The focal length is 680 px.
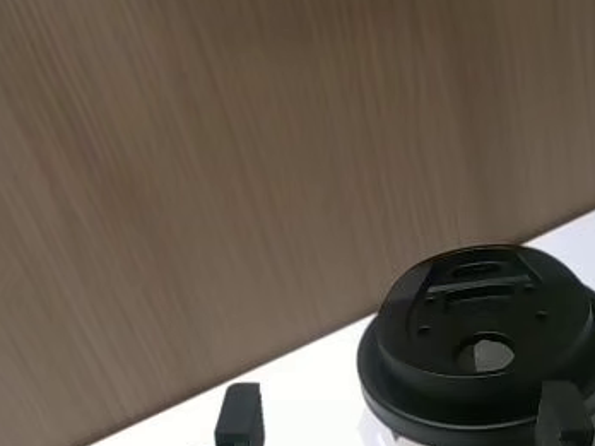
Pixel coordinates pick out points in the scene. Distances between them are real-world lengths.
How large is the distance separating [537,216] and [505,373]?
29.1cm

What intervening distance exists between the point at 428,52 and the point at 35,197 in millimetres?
220

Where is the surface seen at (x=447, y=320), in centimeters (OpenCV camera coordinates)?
(4.9, 3.2, 21.3)

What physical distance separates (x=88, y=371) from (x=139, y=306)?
45 millimetres

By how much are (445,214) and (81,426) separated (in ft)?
0.812

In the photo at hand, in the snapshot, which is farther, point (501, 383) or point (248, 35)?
point (248, 35)

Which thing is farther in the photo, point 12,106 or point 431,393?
point 12,106

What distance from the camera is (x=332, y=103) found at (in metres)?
0.371

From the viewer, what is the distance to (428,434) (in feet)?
0.626

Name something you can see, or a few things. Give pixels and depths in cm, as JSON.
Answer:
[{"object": "cup", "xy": [491, 349], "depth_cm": 20.1}]

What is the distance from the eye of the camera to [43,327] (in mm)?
358

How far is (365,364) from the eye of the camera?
219mm

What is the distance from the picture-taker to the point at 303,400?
1.220ft

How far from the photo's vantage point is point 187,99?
34.5 cm

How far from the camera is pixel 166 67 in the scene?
13.25 inches

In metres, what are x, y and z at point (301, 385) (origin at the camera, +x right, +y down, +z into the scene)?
(0.003, 0.093, 0.384)

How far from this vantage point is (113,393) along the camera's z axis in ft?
1.256
